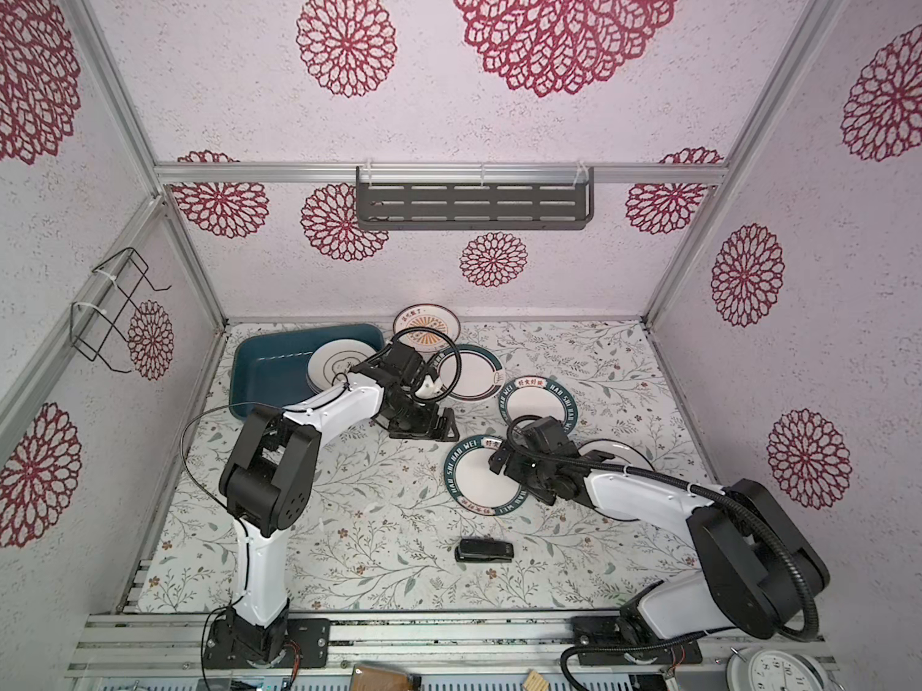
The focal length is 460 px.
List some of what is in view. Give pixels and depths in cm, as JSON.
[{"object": "black small device", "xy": [468, 549], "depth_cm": 81.8}]
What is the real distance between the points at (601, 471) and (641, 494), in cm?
7.6
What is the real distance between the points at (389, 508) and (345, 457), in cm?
15.0
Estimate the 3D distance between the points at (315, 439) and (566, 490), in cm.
38.2
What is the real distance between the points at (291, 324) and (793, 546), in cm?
109.7
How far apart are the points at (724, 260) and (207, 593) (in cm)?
124.6
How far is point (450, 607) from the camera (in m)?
0.800
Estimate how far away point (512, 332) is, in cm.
122.8
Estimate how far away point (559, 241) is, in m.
1.118
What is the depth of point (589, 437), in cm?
101.8
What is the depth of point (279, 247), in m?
1.109
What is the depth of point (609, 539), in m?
0.867
